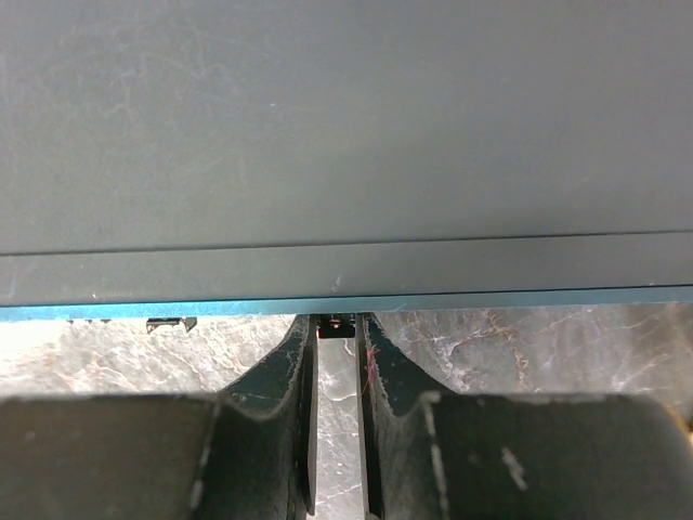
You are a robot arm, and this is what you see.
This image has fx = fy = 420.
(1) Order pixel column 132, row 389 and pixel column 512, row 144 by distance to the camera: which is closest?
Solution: pixel column 512, row 144
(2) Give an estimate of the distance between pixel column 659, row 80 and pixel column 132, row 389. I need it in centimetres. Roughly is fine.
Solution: 22
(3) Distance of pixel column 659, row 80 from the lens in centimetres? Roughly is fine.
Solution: 11
